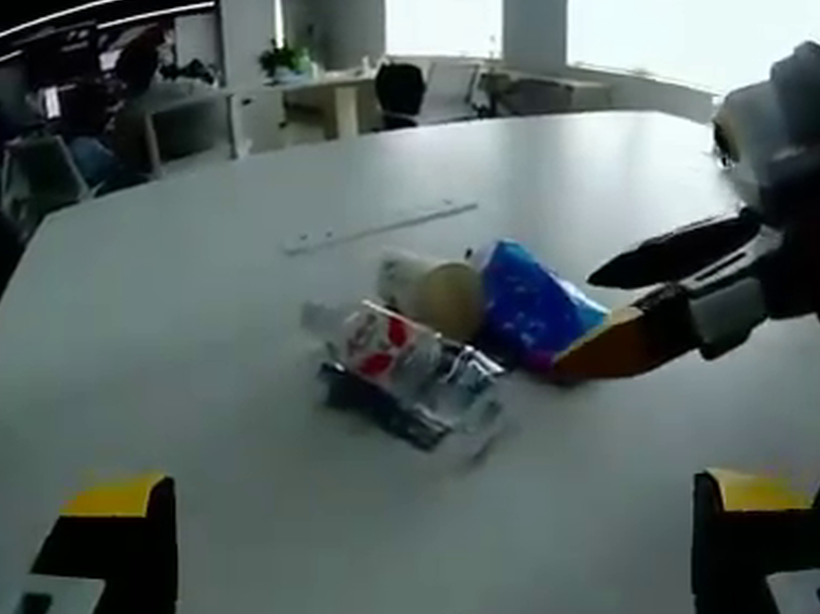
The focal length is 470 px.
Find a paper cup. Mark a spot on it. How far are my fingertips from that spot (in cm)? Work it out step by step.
Where the fingertips would meet: pixel (410, 465), depth ≈ 12.4 cm
Paper cup: pixel (435, 292), depth ≈ 34.7 cm
Ahead = object depth − fingertip depth = 34.7 − 12.4 = 22.3 cm
Right of the fingertips ≈ 1.4 cm
Down from the fingertips ≈ -4.6 cm
Straight-line distance = √(ahead² + right² + down²) = √(22.3² + 1.4² + (-4.6)²) = 22.8 cm
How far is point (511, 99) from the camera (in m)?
2.831
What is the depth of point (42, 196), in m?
1.706
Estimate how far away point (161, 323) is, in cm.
43.3
